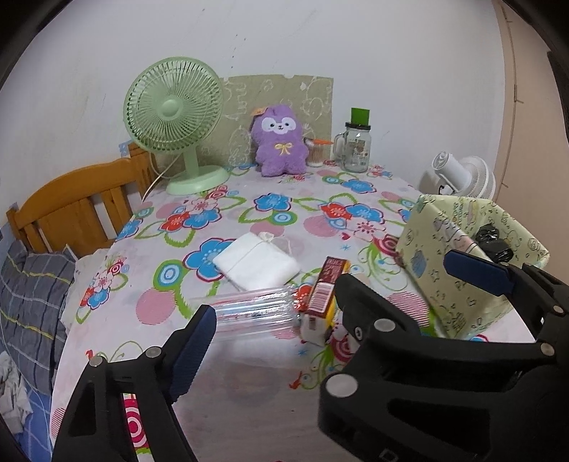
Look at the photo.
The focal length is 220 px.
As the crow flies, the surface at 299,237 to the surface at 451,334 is 24.4 centimetres.
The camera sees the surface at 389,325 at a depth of 6.1 centimetres.
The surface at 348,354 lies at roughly 17.3 centimetres from the camera.
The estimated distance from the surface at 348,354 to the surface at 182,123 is 46.5 centimetres.
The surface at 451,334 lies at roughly 16.3 centimetres from the camera.
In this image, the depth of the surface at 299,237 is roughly 32.7 centimetres.
